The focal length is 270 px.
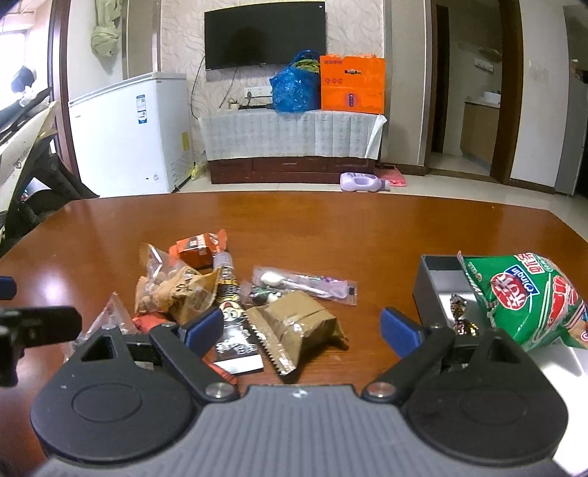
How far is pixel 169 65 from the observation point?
1.83m

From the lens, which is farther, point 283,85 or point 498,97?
point 498,97

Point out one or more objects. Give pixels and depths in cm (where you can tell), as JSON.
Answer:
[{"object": "grey box", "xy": [434, 279]}, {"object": "green bag", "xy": [526, 297], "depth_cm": 14.7}, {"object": "wooden table", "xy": [331, 224], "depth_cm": 38.0}, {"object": "brown foil packet", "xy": [298, 327], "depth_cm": 18.2}]

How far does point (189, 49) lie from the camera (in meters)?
1.76

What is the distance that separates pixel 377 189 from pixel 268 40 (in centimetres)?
145.9

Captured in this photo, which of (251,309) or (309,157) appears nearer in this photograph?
(251,309)

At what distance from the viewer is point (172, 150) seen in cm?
175.4

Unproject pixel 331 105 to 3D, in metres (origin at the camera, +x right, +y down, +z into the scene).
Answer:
(0.218, -0.937, 1.650)

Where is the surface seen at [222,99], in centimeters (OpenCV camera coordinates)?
(-64.9, -124.3, 201.1)

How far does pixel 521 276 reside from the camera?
159 millimetres

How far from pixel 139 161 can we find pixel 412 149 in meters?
2.18

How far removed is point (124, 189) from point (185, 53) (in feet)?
4.21

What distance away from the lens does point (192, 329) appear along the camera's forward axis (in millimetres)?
101

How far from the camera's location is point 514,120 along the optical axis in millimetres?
1813

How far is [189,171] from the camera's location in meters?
2.09

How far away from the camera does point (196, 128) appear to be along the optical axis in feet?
6.90

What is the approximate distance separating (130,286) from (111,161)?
6.406ft

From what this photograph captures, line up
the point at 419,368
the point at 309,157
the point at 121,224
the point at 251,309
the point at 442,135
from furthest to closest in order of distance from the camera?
1. the point at 442,135
2. the point at 309,157
3. the point at 121,224
4. the point at 251,309
5. the point at 419,368
